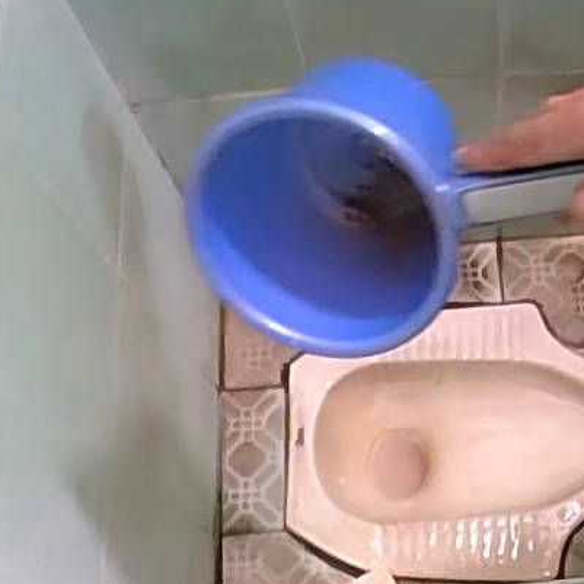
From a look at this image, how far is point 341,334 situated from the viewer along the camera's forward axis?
51.9 centimetres

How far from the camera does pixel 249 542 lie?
117.2 centimetres

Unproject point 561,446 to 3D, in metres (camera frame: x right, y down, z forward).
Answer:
(0.386, 0.219, 1.220)

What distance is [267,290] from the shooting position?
1.772ft

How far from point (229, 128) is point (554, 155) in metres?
0.159

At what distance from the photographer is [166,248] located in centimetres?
124.3

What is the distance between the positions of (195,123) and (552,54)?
1.357 ft

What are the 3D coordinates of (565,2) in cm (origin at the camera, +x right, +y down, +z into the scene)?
(27.6, -28.7, 90.9)

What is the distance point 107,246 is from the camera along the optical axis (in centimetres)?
95.5

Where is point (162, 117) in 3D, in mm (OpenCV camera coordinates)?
(-139, -191, 1101)

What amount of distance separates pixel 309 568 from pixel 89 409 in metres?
0.380

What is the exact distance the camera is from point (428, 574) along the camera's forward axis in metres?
1.097

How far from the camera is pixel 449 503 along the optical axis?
127.5 cm

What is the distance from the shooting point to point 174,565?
3.360ft

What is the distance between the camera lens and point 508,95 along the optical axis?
102.4 centimetres
